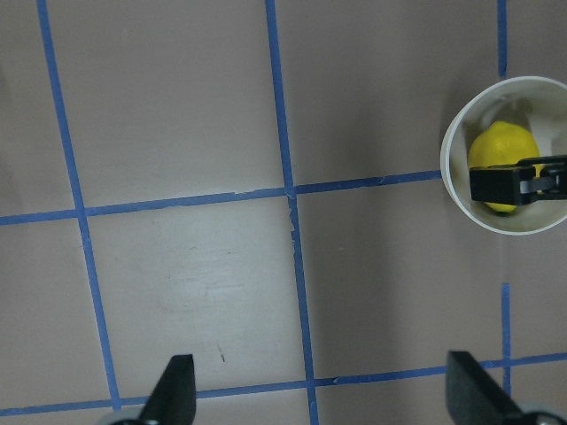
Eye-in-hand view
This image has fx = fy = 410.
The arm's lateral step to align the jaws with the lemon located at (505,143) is 0.20 metres to the right.
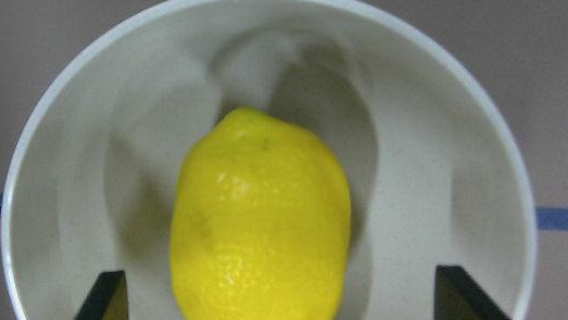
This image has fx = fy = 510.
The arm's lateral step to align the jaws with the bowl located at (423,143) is 0.06 metres to the right.
